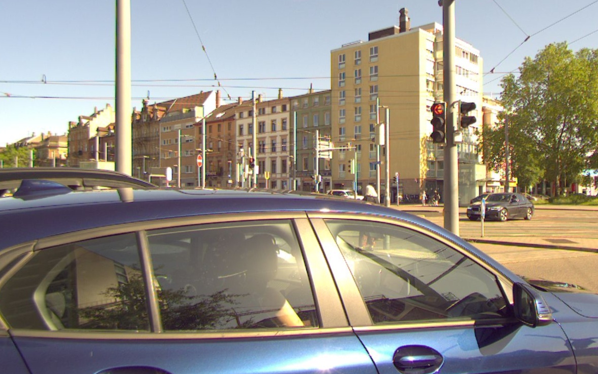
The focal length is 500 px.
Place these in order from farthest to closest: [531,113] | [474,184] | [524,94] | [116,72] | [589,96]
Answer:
[524,94]
[531,113]
[589,96]
[474,184]
[116,72]

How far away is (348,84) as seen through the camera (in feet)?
247

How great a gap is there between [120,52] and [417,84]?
62914 mm

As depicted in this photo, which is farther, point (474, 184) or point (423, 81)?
point (423, 81)

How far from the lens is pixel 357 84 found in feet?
245

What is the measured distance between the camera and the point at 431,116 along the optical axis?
10234 mm

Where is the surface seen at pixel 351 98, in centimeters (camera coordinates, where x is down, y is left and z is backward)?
(-1275, -794, -7497)

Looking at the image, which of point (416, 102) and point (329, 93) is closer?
point (416, 102)

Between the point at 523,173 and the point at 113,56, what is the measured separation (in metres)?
58.7

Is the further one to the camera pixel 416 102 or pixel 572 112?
pixel 416 102

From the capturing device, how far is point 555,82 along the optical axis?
57.8m

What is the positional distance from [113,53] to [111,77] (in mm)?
399

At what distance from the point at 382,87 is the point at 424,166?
40.6 feet

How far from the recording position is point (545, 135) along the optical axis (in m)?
61.1

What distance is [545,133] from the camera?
6110 cm

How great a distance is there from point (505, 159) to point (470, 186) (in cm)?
1519

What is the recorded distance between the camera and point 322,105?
7900 centimetres

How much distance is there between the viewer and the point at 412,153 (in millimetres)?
67806

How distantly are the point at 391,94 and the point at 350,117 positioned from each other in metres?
7.66

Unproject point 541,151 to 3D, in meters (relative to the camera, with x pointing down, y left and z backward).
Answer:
(-5.17, -36.82, -74.89)

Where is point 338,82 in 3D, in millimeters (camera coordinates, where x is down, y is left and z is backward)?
(-15405, -6209, -76630)

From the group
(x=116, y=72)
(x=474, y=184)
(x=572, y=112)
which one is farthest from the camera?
(x=572, y=112)

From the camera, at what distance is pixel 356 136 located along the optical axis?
74343 millimetres
